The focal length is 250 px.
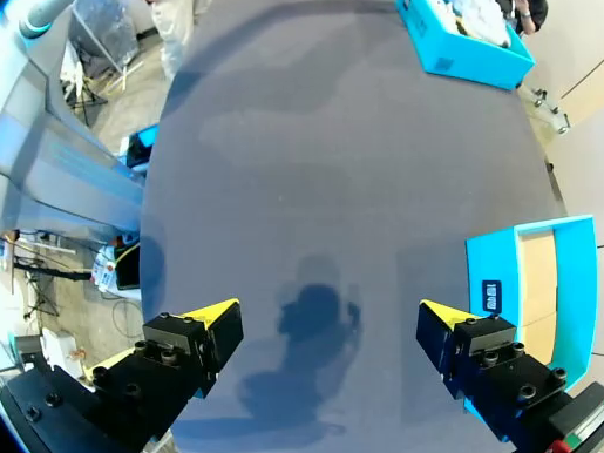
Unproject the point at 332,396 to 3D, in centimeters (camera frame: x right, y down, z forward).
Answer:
(4.5, 30.4, 36.4)

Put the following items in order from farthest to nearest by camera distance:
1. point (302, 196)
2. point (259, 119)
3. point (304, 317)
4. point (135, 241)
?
point (135, 241) > point (259, 119) > point (302, 196) > point (304, 317)

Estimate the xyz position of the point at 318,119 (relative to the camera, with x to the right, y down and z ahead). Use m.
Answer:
(0.029, -0.209, 0.451)

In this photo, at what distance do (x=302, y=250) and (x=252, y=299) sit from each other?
120 mm

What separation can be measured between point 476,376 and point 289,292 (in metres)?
0.362

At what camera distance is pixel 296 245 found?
1.358ft

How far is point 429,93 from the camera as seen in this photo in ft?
1.463

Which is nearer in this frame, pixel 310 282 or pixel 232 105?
pixel 310 282

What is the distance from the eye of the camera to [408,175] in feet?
1.374

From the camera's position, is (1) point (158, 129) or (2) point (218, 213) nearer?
(2) point (218, 213)

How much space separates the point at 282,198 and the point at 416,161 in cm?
26.3

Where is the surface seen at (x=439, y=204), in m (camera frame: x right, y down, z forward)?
(0.252, -0.039, 0.405)

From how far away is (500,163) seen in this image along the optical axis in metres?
0.407

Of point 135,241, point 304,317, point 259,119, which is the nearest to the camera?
point 304,317

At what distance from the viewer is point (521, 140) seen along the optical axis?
0.411 m

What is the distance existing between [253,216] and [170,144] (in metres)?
0.265

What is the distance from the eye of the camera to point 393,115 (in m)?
0.441

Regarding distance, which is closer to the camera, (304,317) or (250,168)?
(304,317)

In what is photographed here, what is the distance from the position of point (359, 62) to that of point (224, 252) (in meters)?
0.503

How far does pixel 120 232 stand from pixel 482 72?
1.329m

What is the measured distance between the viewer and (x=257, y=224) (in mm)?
425

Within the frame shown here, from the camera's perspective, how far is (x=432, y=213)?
404mm

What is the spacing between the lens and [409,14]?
444 millimetres
